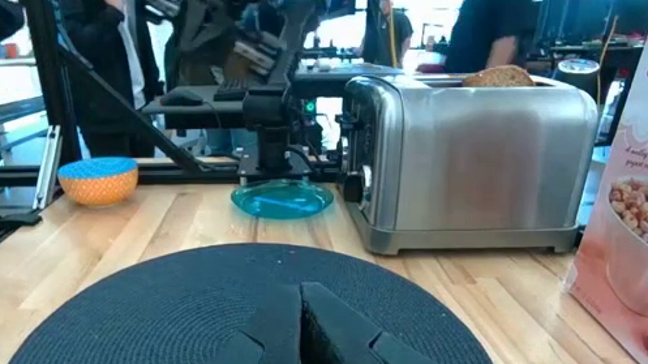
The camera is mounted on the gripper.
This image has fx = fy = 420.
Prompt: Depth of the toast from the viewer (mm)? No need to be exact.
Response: 477 mm

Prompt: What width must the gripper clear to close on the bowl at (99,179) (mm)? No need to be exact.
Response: 113 mm

